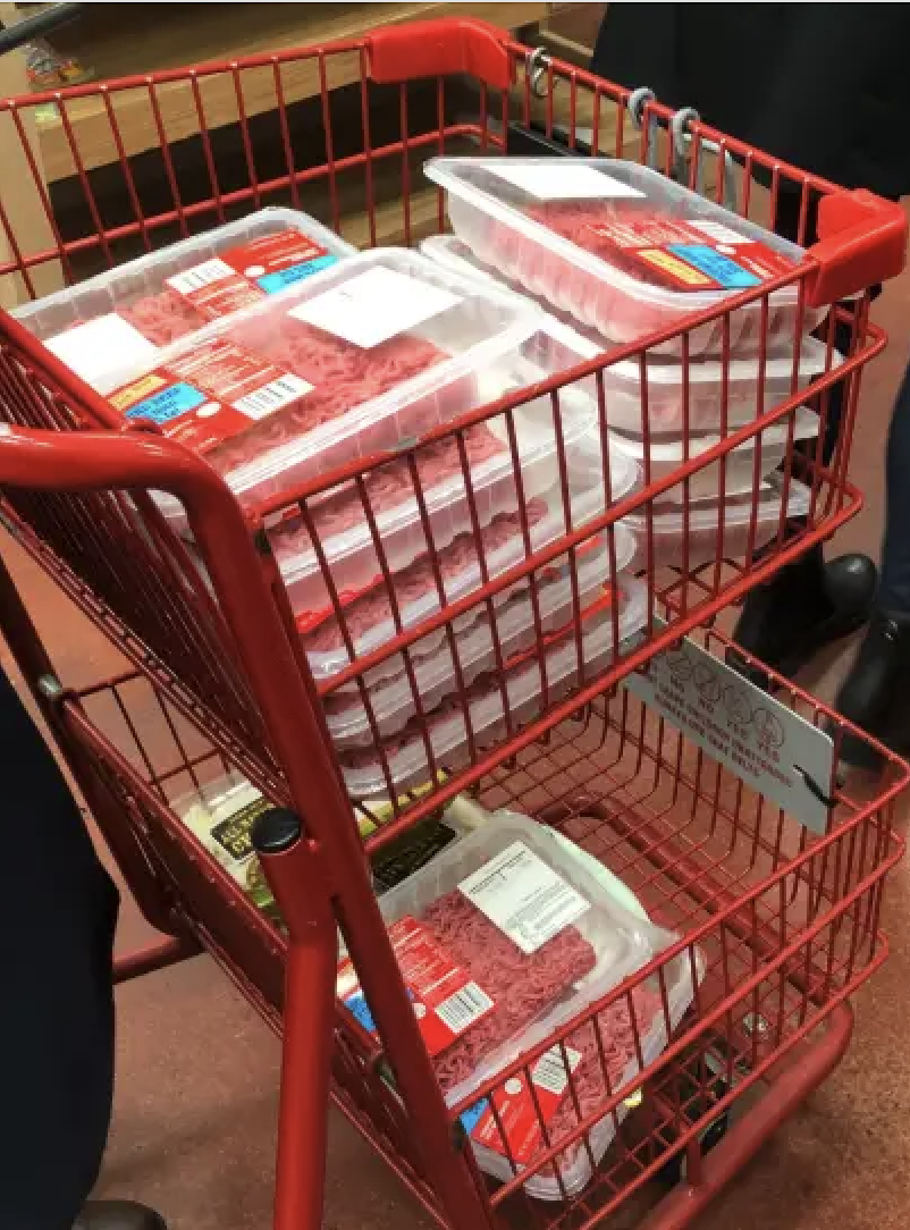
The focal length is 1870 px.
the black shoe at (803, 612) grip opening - 9 centimetres
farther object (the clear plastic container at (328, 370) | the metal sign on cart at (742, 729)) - the metal sign on cart
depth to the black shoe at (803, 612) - 188 centimetres
